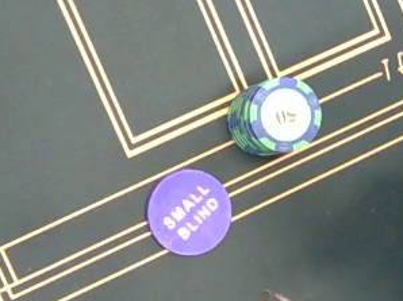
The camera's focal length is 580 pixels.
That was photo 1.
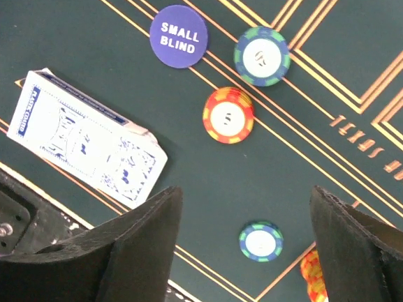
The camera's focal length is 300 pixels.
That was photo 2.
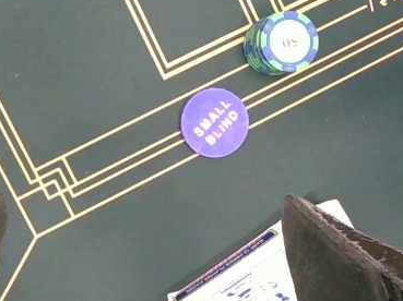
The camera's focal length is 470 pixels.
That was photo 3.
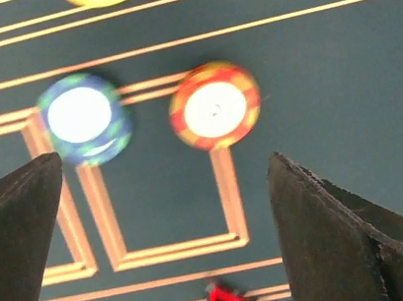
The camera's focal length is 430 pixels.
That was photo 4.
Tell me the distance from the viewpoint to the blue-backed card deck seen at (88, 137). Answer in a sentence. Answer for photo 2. The blue-backed card deck seen at (88, 137) is at a depth of 25.6 cm.
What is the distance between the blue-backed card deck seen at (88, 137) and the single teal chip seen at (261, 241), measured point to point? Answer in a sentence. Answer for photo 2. A straight line from the blue-backed card deck seen at (88, 137) to the single teal chip seen at (261, 241) would be 17.8 cm long.
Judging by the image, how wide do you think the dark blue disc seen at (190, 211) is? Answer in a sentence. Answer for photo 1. Measured across, the dark blue disc seen at (190, 211) comes to 4.8 cm.
